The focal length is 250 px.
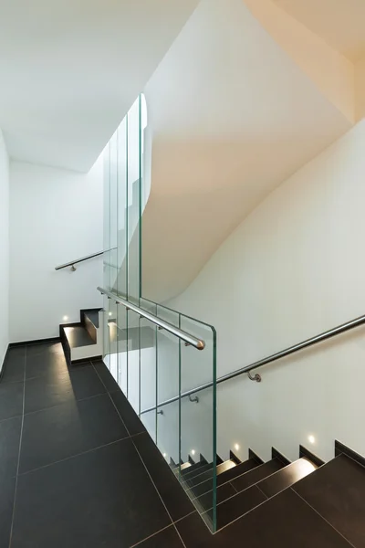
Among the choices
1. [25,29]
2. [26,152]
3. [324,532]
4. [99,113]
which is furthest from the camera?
[26,152]

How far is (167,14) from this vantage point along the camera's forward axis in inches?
52.6

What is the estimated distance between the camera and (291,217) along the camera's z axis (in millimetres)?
1845

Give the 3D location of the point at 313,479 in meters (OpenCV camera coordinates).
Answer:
(0.72, 1.13, 1.37)

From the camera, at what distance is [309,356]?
1746 mm

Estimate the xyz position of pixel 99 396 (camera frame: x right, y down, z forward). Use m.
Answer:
(-0.73, 1.07, 2.17)

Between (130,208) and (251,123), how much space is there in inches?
47.7

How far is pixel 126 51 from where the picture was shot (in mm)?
1575

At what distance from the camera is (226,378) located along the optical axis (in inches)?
92.9

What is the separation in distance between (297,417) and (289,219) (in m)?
1.46

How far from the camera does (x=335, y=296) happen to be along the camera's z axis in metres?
1.58

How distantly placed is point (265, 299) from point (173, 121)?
1.49 meters

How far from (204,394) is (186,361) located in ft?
0.74

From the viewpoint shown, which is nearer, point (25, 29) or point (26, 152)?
point (25, 29)

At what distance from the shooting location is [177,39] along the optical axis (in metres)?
1.50

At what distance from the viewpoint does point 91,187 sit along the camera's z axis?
12.5 ft

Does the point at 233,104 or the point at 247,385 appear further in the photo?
the point at 247,385

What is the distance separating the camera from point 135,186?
2168 mm

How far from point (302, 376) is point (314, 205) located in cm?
120

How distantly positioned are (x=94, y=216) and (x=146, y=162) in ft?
7.38

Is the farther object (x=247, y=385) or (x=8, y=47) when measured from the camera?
(x=247, y=385)

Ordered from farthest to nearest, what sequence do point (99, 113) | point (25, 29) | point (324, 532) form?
point (99, 113) > point (25, 29) > point (324, 532)

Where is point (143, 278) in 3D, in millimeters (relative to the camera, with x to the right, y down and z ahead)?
(-448, 47, 2885)
